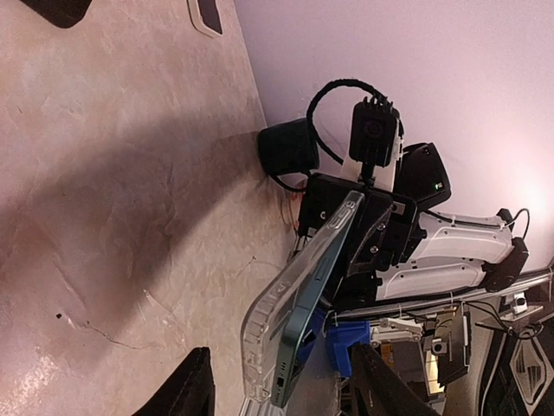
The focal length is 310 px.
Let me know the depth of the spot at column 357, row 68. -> Depth: 22.3 in.
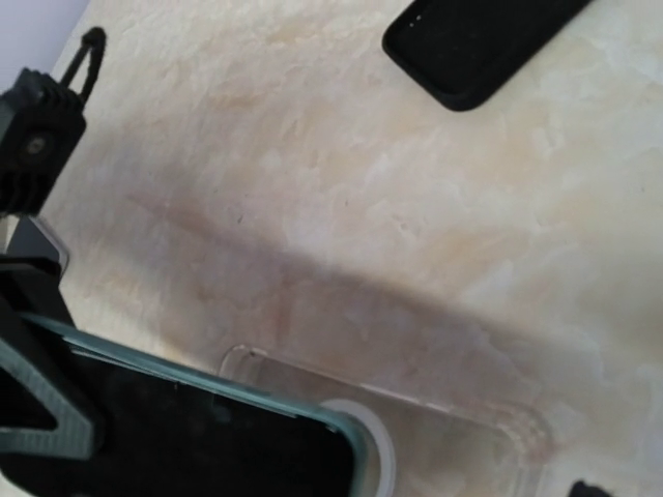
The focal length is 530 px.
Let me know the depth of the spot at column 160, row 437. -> Depth: 6.0 in.
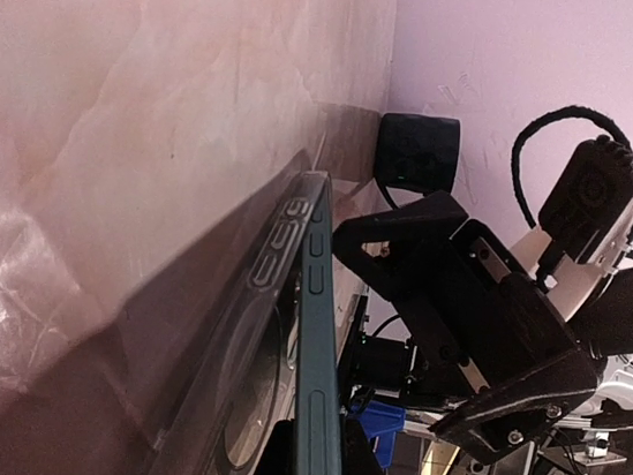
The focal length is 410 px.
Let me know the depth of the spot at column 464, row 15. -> Depth: 19.1 in.
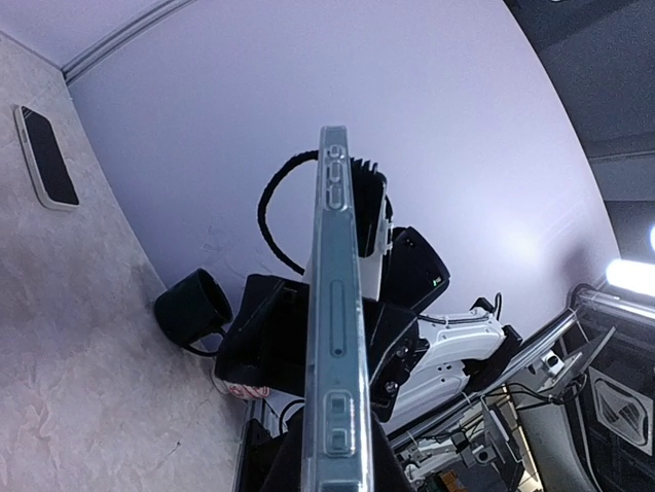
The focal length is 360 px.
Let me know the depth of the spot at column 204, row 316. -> Depth: 18.1 in.
